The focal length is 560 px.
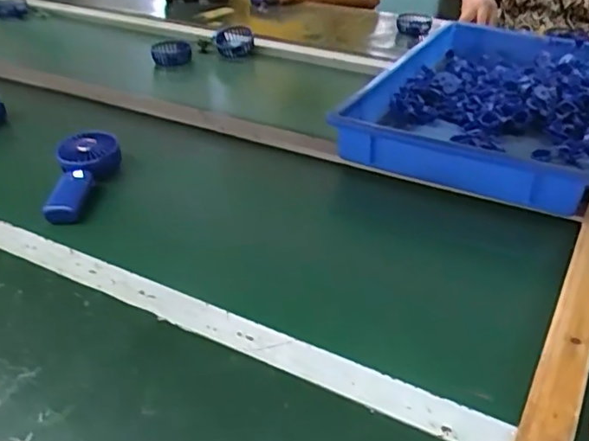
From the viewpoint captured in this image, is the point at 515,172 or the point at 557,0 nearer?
the point at 515,172

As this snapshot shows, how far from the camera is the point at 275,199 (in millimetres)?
994

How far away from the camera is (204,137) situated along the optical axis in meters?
1.006

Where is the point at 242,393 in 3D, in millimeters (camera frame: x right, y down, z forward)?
(-47, 158, 514)

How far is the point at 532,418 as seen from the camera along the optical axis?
1.509ft

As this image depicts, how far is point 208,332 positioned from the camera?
0.576 metres

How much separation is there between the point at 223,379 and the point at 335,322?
1.791 feet

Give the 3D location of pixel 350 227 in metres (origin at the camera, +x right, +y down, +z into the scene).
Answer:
(0.097, 0.013, 0.971)

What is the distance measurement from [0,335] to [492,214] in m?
0.648

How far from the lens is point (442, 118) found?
3.144 feet

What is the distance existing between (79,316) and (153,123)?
1.856 feet

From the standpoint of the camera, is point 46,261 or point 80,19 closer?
point 46,261

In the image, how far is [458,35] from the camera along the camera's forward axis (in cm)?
121.4

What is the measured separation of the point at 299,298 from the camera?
1055mm

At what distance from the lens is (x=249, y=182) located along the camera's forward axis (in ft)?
3.261

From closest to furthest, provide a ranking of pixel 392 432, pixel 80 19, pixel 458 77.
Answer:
pixel 392 432 < pixel 458 77 < pixel 80 19

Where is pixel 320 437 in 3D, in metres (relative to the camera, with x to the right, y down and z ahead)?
(0.022, 0.182, 0.470)

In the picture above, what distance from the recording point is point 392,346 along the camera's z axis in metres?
1.040

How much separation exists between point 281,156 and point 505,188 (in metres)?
0.373

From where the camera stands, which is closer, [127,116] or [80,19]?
[127,116]

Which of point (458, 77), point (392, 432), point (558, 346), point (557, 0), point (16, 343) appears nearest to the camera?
point (392, 432)

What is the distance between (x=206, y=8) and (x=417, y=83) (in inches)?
35.39

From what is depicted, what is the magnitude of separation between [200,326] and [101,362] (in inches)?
3.91
